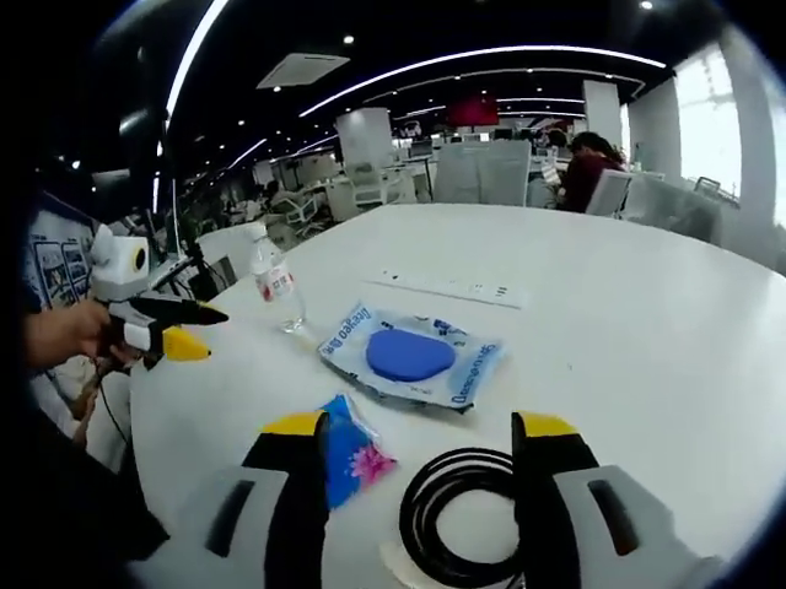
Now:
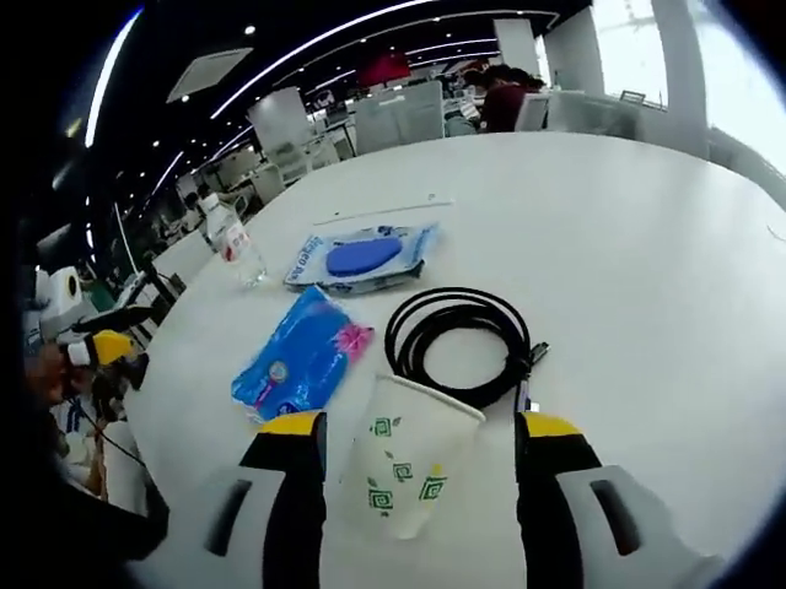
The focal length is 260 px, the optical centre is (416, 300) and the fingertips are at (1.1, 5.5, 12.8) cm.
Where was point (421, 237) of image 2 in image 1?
[479, 360]
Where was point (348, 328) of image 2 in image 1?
[369, 450]
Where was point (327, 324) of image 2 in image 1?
[347, 442]
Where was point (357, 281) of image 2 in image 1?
[394, 395]
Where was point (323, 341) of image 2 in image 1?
[339, 456]
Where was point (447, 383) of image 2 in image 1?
[457, 550]
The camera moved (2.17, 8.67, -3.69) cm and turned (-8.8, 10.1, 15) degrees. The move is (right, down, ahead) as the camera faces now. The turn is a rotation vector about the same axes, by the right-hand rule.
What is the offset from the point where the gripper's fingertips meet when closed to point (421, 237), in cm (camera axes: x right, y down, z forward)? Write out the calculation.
Match in image 1: (479, 360)
Lens distortion: small
With the camera's turn undone = (479, 360) rotated by (8.8, -10.1, -15) degrees = (439, 307)
Shift in y = 307 − 237 = 70 px
Pixels from centre = 307 − 300 = 7 px
Depth = (focal length × move down − pixels from centre × move ahead) ÷ shift = (260 × 8.67 − 7 × (-3.69)) ÷ 70 = (2254.2 − (-25.83)) ÷ 70 = 2280.03 ÷ 70 = 32.6 cm
Right of the camera ≈ 0.7 cm
Down from the camera ≈ -8.1 cm
Offset = (right, down, depth) − fingertips = (0.7, -8.1, 32.6) − (1.1, 5.5, 12.8) = (-0.4, -13.6, 19.8) cm
Is that point where the fingertips would close? no
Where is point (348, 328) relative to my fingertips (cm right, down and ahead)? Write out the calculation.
Match in image 1: (369, 450)
Lens distortion: too large to triangulate
Depth ≈ 24.4 cm
Right of the camera ≈ -6.6 cm
Down from the camera ≈ 2.7 cm
Offset = (right, down, depth) − fingertips = (-6.6, 2.7, 24.4) − (1.1, 5.5, 12.8) = (-7.7, -2.8, 11.6) cm
Is that point where the fingertips would close? no
